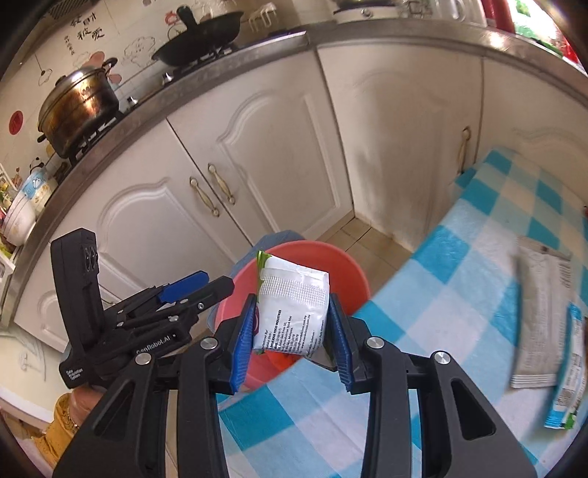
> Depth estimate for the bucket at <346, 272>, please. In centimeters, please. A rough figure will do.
33 cm.
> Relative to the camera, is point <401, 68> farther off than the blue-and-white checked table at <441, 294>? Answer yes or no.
Yes.
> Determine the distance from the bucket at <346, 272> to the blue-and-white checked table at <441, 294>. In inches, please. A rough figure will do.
7 in.
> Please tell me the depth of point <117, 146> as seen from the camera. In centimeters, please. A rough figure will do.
31 cm.
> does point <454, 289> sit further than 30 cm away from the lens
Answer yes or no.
No.
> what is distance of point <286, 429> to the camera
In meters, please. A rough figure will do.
0.13 m.
